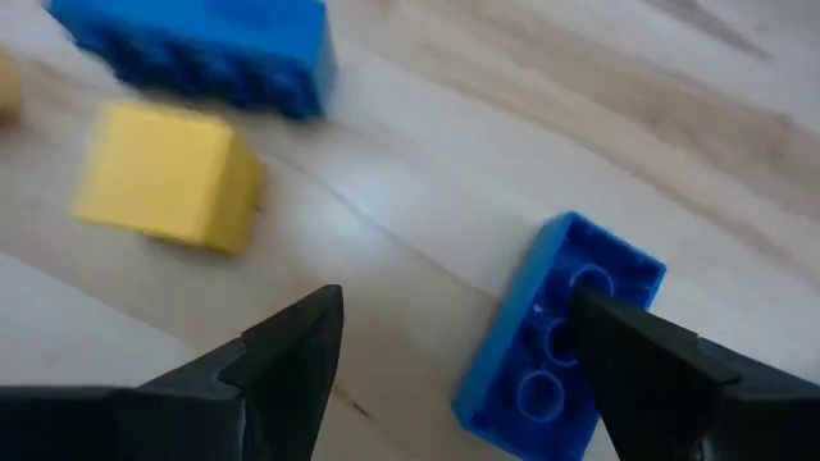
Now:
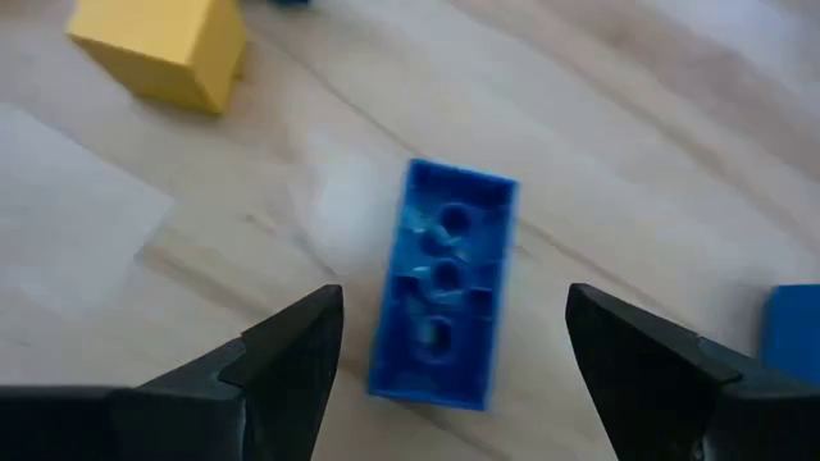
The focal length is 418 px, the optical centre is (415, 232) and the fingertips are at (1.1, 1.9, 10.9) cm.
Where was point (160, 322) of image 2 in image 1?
out of view
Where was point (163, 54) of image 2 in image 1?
[168, 230]
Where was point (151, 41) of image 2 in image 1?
[156, 215]
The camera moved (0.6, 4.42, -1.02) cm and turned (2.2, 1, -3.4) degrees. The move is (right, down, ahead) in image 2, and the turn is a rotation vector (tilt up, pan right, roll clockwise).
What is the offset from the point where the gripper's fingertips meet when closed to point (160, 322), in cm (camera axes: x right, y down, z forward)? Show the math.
In image 1: out of view, so can't triangulate
Depth ≈ 12.1 cm
Right of the camera = (x - centre x) × depth / focal length = (160 - 415) × 12.1 / 418 = -7.4 cm
Down from the camera = (y - centre y) × depth / focal length = (322 - 232) × 12.1 / 418 = 2.6 cm
Offset = (right, down, depth) - fingertips = (-7.4, 2.6, 12.1) - (1.1, 1.9, 10.9) = (-8.5, 0.7, 1.2) cm
Between the fingers? no
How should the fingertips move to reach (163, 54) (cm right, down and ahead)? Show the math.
In image 1: (168, 230)
Lens distortion: small
Without the rotation = (168, 230) rotated by (-2.2, -1, 3.4) degrees = (158, 231)
Shift in y = 231 - 54 = 177 px
Pixels from centre = 231 - 232 = -1 px
Depth = (focal length × move down - pixels from centre × move ahead) / shift = (418 × 4.42 - (-1) × (-1.02)) / 177 = (1847.56 - 1.02) / 177 = 1846.54 / 177 = 10.4 cm
Right of the camera = (x - centre x) × depth / focal length = (163 - 415) × 10.4 / 418 = -6.3 cm
Down from the camera = (y - centre y) × depth / focal length = (54 - 232) × 10.4 / 418 = -4.4 cm
Offset = (right, down, depth) - fingertips = (-6.3, -4.4, 10.4) - (1.1, 1.9, 10.9) = (-7.4, -6.3, -0.5) cm
Between the fingers? no
